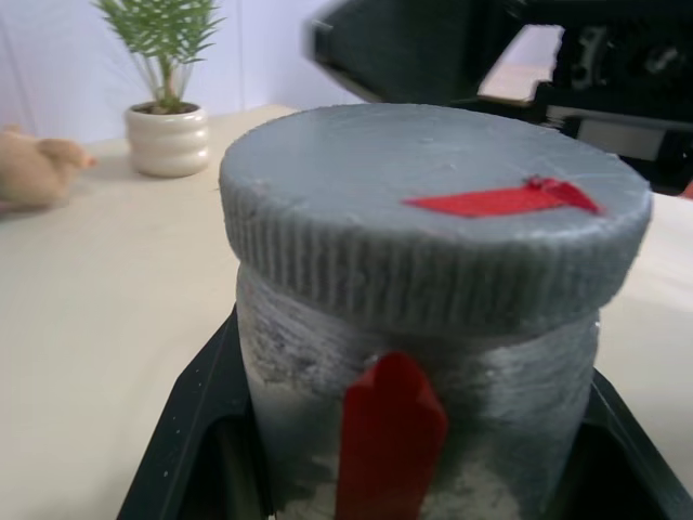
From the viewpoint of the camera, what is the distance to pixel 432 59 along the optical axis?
0.097m

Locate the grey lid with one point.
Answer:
(433, 206)

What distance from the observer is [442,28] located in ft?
0.311

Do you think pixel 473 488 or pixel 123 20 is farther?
pixel 123 20

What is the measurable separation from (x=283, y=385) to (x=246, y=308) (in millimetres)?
12

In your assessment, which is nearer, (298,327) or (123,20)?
(298,327)

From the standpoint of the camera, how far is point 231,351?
0.226 feet

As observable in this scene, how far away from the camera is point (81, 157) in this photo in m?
0.402

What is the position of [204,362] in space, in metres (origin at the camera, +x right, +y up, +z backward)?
(-0.023, -0.016, -0.068)

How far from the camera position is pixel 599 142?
0.111m

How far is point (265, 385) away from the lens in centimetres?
5.9

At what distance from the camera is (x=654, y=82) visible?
0.327 feet

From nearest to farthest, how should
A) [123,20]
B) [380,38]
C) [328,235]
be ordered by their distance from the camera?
[328,235], [380,38], [123,20]

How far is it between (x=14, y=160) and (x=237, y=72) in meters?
0.425

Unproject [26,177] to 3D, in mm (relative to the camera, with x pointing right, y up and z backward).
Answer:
(-296, 78, -389)

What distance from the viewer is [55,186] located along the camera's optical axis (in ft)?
1.343

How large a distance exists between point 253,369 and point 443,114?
0.169 ft

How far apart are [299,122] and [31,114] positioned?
1.877 ft
